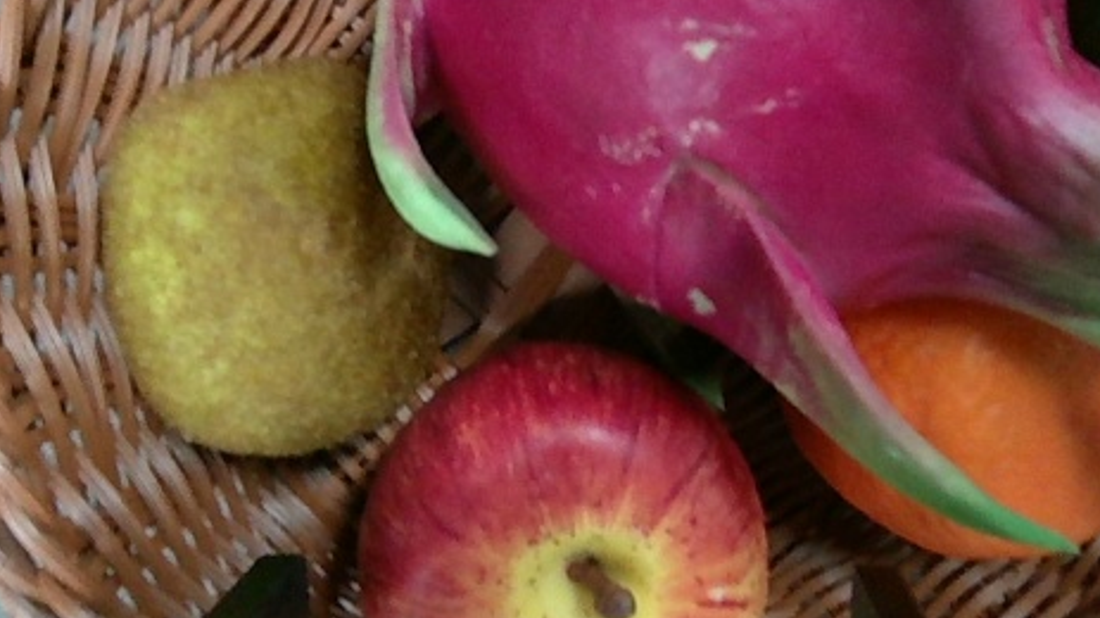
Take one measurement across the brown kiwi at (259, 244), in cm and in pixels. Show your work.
Actual size ~ 6.4 cm
Opposite edges: (187, 82), (346, 438)
Size in the image = sqrt((346 - 187)**2 + (438 - 82)**2) = 390 px
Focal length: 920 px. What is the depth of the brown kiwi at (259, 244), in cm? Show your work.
Distance = focal length * actual size / size in the image = 920 * 6.4 / 390 = 15.1 cm
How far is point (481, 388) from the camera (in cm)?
15.1
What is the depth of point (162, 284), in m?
0.140
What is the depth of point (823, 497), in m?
0.216
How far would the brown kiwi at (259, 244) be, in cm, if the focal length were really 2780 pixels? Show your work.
Distance = focal length * actual size / size in the image = 2780 * 6.4 / 390 = 45.6 cm
